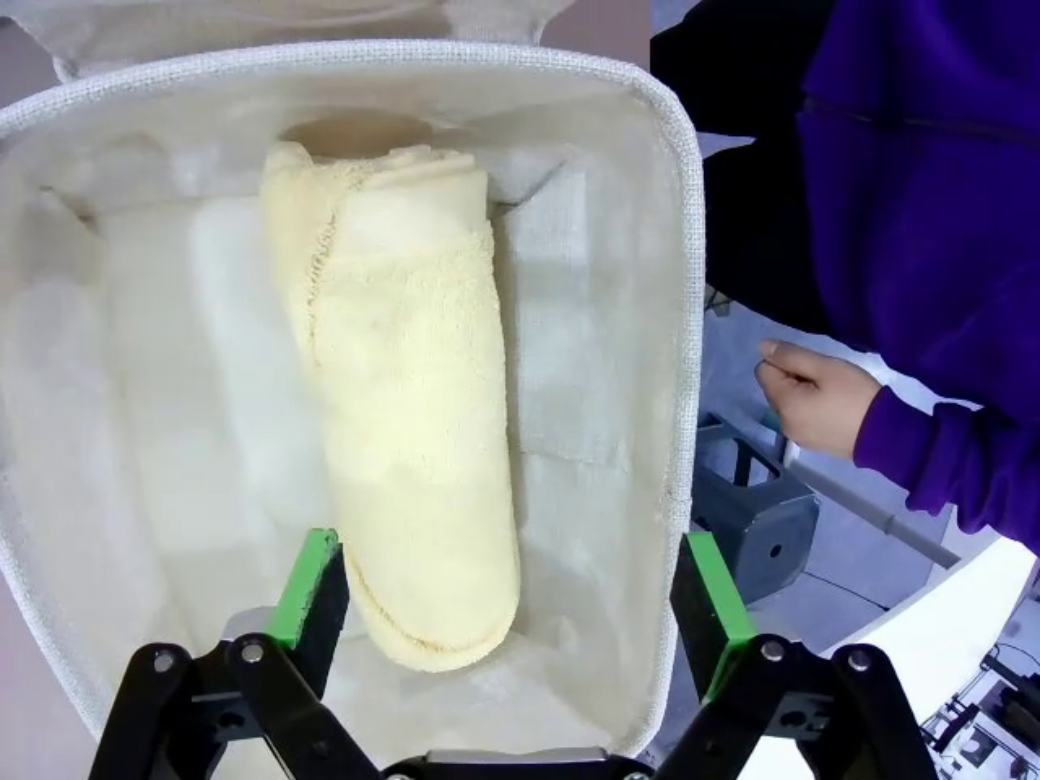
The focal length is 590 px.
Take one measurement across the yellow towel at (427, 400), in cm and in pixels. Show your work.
Actual size ~ 6.6 cm
Endpoints: (325, 410), (505, 393)
Size in pixels = sqrt((505 - 325)**2 + (410 - 393)**2) = 181 px
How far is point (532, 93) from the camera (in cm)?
16.1
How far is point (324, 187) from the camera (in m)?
0.166
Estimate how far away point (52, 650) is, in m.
0.121
